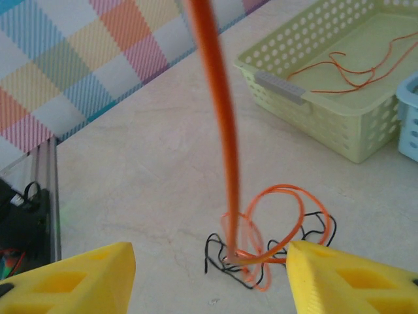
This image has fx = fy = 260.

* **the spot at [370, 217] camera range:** 24cm
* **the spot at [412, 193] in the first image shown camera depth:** 24cm
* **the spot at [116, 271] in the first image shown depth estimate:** 8cm
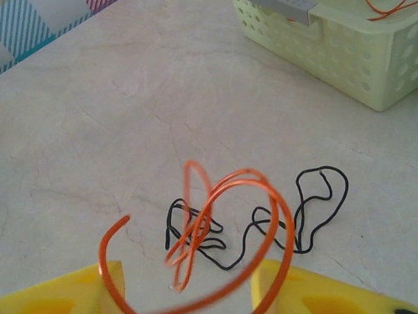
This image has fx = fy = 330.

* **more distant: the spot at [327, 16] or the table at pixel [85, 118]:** the table at pixel [85, 118]
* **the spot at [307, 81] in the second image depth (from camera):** 32cm
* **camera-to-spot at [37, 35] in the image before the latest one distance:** 53cm
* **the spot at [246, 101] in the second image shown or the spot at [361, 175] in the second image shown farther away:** the spot at [246, 101] in the second image shown
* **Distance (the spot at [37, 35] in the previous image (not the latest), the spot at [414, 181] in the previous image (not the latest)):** 68cm
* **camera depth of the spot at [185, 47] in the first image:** 69cm
